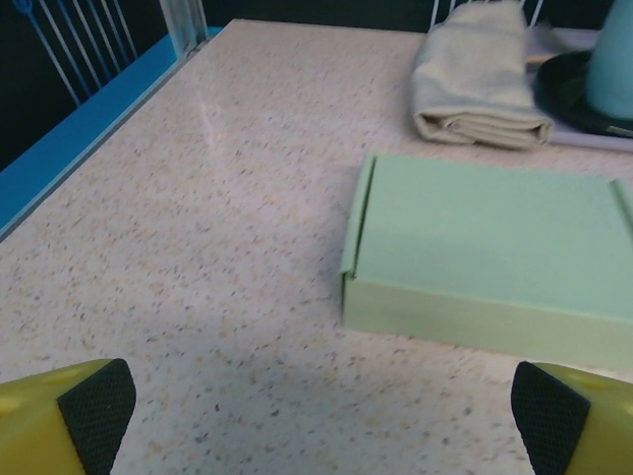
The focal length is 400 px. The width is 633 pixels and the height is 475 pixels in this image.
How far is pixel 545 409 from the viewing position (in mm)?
80

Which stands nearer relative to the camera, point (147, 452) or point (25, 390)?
point (25, 390)

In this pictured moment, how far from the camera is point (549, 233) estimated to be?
0.21 m

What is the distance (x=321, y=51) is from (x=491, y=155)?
0.798 feet

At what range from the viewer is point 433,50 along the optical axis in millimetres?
347

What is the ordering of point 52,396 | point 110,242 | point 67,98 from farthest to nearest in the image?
point 67,98 → point 110,242 → point 52,396

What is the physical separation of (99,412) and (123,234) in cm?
21.1

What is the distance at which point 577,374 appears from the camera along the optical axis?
0.265ft

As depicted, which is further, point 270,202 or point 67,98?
point 67,98

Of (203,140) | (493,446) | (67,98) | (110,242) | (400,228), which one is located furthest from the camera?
(67,98)

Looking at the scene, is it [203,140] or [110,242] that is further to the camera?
[203,140]

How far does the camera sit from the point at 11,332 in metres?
0.22

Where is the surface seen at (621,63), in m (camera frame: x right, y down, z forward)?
(0.238, -0.136, 0.306)

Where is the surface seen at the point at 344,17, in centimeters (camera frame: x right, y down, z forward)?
(3.5, -27.5, 49.2)

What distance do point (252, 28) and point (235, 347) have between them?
0.44 m

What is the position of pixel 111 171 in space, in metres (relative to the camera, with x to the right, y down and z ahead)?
(-0.165, -0.053, 0.317)

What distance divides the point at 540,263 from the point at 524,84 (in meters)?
0.23

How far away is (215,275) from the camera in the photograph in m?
0.24

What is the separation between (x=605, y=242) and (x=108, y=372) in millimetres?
227

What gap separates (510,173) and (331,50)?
0.978 feet

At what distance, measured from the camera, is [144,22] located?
47.7 cm

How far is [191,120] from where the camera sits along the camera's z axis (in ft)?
1.19

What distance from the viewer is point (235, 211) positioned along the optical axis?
282 mm
